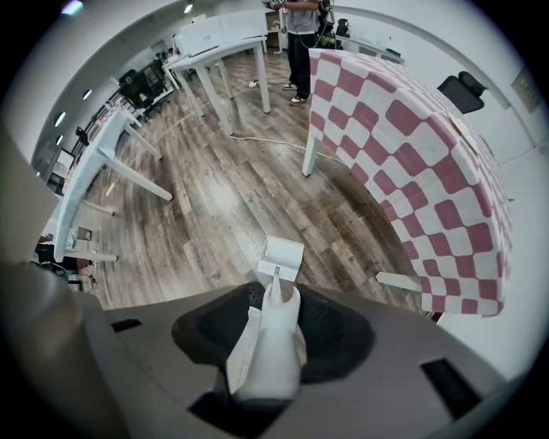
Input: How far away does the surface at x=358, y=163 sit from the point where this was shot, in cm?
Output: ~40.5 cm
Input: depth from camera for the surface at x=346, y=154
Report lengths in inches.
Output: ~17.0 in
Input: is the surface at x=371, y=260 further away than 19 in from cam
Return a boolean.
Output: true
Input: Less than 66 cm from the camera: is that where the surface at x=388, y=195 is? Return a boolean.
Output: true
